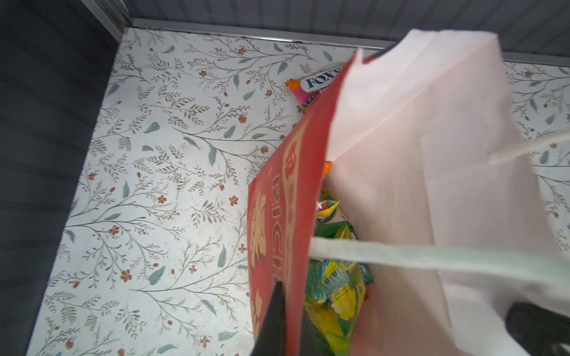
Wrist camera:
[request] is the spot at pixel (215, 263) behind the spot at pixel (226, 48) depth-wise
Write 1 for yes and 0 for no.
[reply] 0
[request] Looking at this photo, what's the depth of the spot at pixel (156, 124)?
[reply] about 15.2 in
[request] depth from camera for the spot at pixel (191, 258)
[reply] about 13.3 in
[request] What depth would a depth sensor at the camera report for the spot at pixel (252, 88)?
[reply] about 16.0 in
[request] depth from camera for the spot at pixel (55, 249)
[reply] about 14.4 in
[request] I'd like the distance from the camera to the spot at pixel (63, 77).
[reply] about 14.5 in
